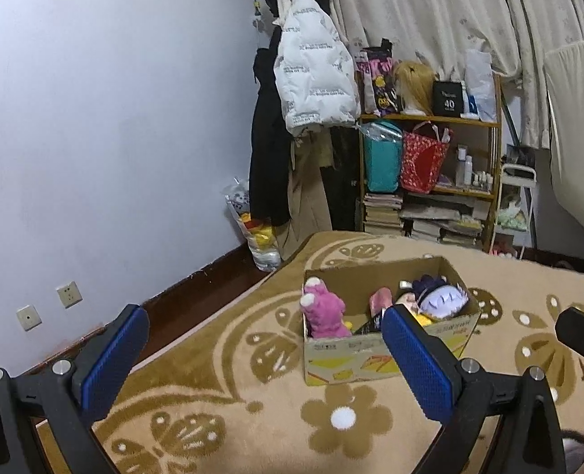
1. what depth is the spot at 491,316 at
Roughly 410 millimeters from the viewpoint.
2. What's the z-distance of the spot at 210,157 from the camera?
Close to 1240 millimeters.
3. From where the camera sits, does the spot at 368,75 lie nearer than the spot at 297,259? Write 1 for yes and 0 for no.
0
4. Let me know the depth of the spot at 280,190.
About 1260 millimeters.
5. Next: the spot at 292,62 or the spot at 398,52, which is closer to the camera?
Should be the spot at 292,62.
6. Give the 3D distance separating the spot at 210,157 and the spot at 398,52.
It's about 1100 millimeters.
7. Distance, the spot at 280,190 to the spot at 491,316?
About 1022 millimeters.
